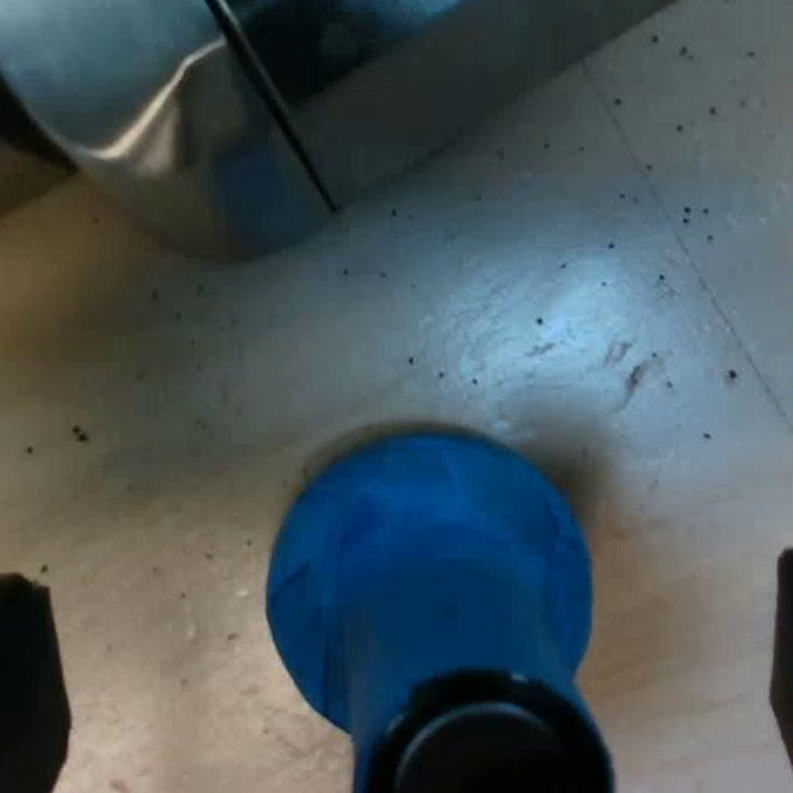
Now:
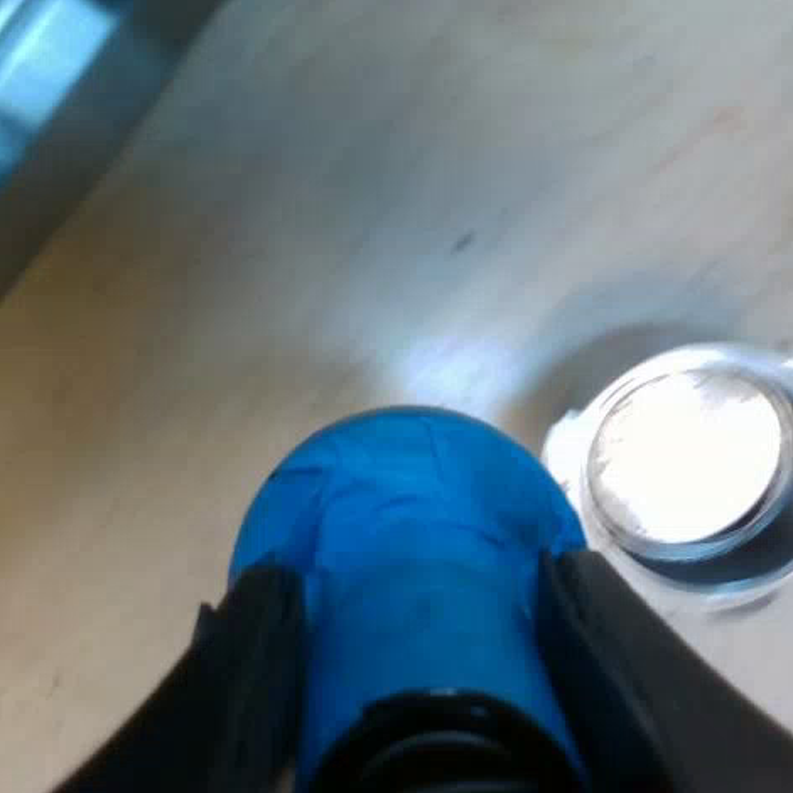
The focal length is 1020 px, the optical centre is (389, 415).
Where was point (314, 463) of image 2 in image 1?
moved
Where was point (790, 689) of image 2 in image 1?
out of view
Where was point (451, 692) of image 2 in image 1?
moved
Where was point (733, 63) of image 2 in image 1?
out of view
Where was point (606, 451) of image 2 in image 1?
out of view
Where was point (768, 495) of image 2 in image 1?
out of view
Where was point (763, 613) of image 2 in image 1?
out of view
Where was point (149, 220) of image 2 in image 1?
out of view
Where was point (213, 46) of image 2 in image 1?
out of view
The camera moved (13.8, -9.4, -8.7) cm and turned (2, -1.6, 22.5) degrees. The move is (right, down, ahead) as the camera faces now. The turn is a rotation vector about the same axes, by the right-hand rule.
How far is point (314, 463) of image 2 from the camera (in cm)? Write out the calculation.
Match in image 1: it moved, so can't triangulate
Estimated depth: about 13.5 cm
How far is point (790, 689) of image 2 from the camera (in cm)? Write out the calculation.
Match in image 1: out of view, so can't triangulate
Estimated depth: about 26.6 cm
